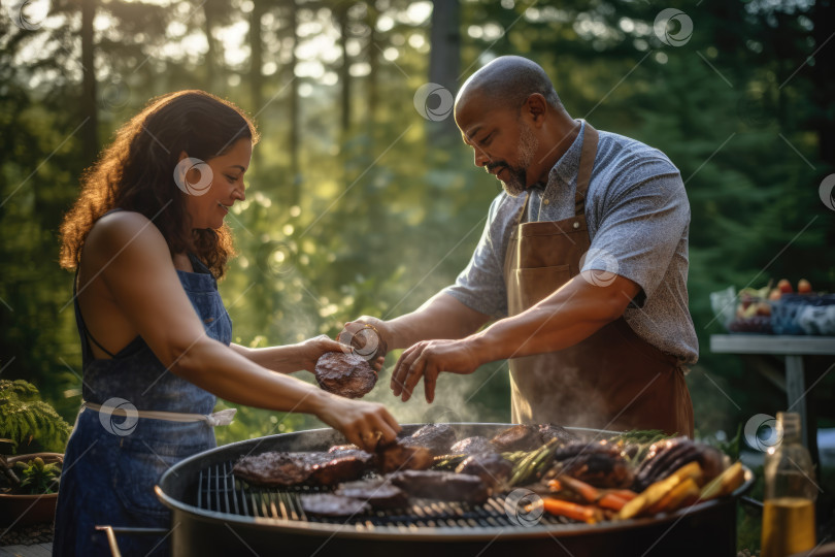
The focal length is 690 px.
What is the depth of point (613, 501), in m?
2.08
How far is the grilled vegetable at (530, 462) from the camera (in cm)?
244.7
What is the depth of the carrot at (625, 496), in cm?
210.7
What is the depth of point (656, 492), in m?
1.95
